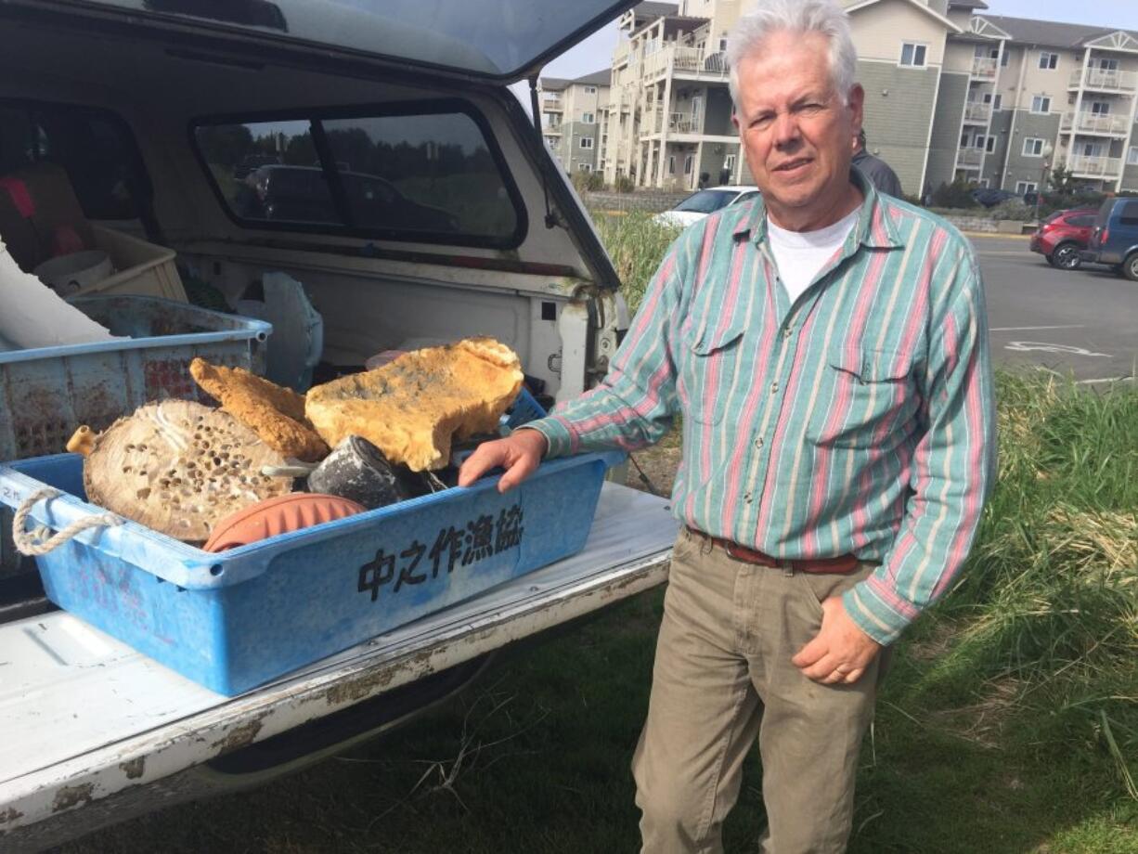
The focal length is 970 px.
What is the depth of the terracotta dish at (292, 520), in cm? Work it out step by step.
Endpoints: (202, 548), (360, 505)
Actual size ≈ 31.7 cm
Size in the image = sqrt((360 - 202)^2 + (548 - 505)^2) = 164 px
Distance = focal length * actual size / size in the image = 970 * 31.7 / 164 = 187.5 cm
